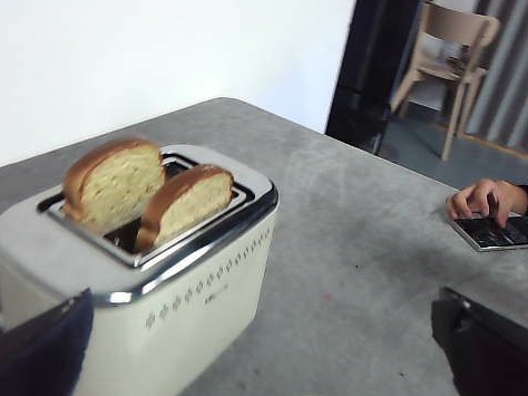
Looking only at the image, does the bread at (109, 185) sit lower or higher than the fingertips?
Higher
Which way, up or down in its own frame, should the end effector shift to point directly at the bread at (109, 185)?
Down
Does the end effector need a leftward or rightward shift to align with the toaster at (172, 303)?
Left
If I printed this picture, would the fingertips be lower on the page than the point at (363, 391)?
No
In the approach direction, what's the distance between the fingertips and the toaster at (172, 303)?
9.1 in
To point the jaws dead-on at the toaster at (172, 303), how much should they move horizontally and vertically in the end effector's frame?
Left by 2.9 in, then down by 5.6 in
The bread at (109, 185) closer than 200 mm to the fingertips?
No
